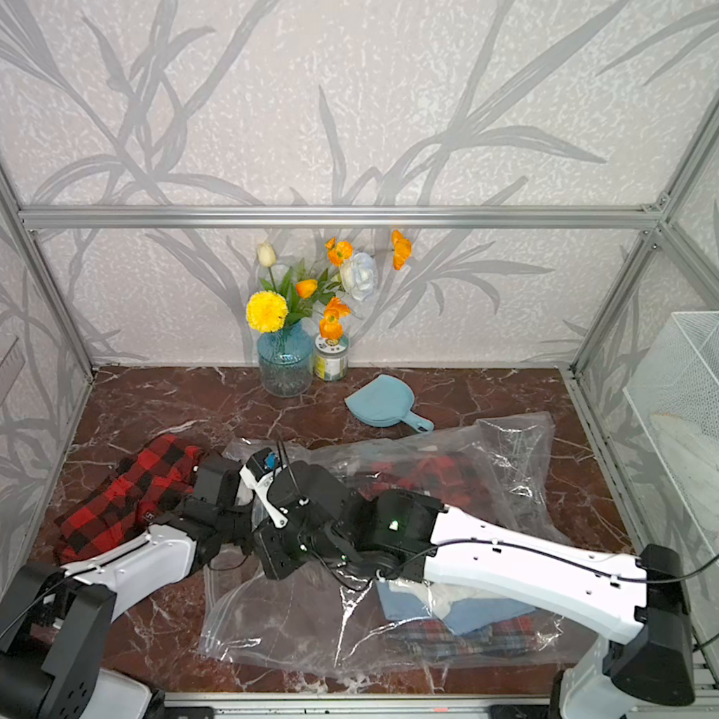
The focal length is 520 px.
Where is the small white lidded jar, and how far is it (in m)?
(331, 365), 1.177 m
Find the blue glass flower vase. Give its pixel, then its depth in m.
(287, 371), 1.114 m
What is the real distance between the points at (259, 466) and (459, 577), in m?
0.257
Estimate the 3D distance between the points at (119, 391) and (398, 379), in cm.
64.6
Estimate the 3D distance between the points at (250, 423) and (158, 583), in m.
0.565
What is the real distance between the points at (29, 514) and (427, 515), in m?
0.866
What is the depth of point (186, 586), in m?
0.899
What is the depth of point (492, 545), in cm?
46.8
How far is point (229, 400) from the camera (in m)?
1.176
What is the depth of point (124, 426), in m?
1.124
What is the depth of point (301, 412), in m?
1.159
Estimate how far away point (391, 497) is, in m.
0.523
